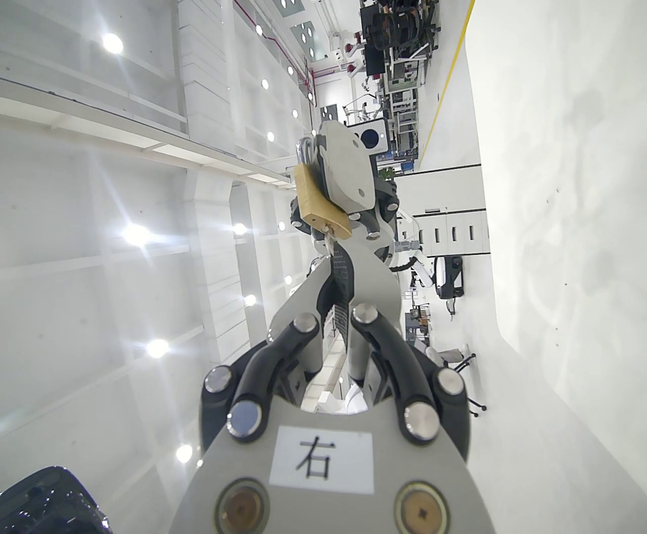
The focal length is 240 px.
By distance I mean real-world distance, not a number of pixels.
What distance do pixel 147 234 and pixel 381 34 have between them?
449.3 centimetres

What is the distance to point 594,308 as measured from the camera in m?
0.217

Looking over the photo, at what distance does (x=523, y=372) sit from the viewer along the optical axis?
1923 mm

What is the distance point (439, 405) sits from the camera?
2.52 inches

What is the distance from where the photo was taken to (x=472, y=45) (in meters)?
0.416

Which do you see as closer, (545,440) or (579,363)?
(579,363)

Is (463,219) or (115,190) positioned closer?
(463,219)

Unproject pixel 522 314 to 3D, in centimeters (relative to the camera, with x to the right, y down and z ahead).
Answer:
(31.1, 9.6, 38.0)

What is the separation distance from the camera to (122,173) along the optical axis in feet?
9.096

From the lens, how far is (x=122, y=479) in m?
2.434

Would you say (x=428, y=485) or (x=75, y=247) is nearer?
(x=428, y=485)

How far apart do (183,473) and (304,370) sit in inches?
186.36

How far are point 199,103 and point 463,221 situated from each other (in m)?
3.807

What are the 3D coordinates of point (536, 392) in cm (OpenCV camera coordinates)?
(156.5, 104.9, 174.3)

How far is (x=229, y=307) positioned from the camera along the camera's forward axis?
12.869 ft

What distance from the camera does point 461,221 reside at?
147.5 cm

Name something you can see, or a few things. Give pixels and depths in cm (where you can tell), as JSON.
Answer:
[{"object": "small key", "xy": [329, 238]}, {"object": "white label", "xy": [321, 460], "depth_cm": 5.0}]

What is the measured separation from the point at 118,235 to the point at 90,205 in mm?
418
